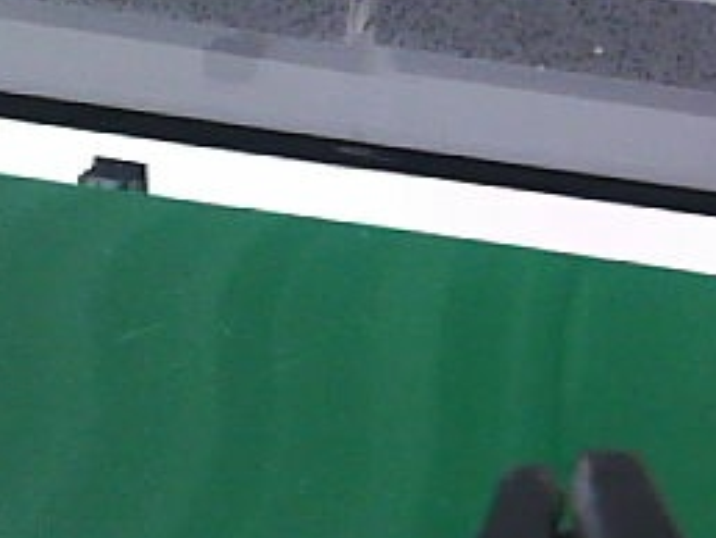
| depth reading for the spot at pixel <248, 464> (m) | 0.300 |
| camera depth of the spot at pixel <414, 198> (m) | 0.557 |
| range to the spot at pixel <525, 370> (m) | 0.331 |
